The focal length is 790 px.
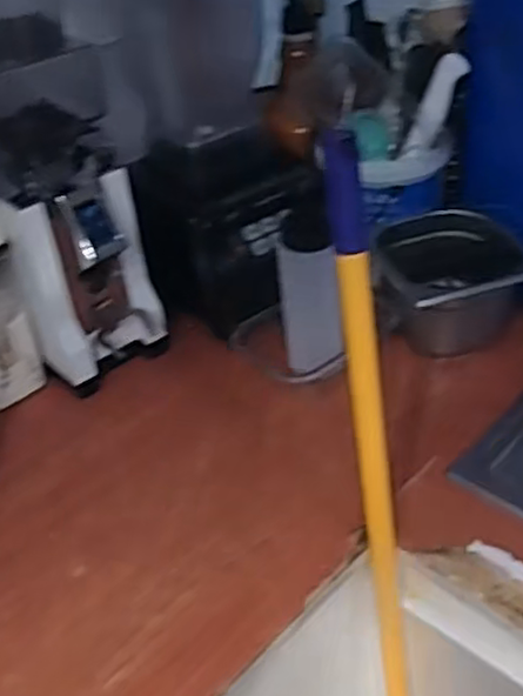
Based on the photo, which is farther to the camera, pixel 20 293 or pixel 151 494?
pixel 20 293

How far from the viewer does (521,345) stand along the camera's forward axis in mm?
908

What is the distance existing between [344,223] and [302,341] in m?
0.288

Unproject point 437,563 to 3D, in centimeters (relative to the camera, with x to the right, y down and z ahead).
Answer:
(14.7, 18.0, 66.4)

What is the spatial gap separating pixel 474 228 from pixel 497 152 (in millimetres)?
89

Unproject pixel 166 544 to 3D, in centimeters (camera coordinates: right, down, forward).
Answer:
(-8.3, 17.3, 70.0)

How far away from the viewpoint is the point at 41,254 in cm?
78.8

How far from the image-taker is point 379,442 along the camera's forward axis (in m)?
0.625

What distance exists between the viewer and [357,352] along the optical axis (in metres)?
0.587

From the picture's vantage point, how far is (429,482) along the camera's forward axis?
723mm

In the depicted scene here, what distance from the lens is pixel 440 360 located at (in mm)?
889

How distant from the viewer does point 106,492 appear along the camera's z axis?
76.0cm

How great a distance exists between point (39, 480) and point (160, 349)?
8.27 inches

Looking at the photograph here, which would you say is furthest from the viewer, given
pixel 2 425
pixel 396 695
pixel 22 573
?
pixel 2 425

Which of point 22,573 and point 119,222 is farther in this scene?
point 119,222

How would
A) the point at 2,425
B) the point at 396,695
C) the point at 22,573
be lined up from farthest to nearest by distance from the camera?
the point at 2,425
the point at 396,695
the point at 22,573

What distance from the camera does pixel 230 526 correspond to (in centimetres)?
71.4

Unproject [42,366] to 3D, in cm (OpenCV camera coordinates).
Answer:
(-24.2, 2.0, 88.1)

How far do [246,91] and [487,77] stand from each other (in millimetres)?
264

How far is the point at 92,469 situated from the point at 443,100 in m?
0.551

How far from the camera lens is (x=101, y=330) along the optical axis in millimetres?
857

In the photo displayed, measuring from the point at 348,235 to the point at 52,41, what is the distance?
0.366 metres
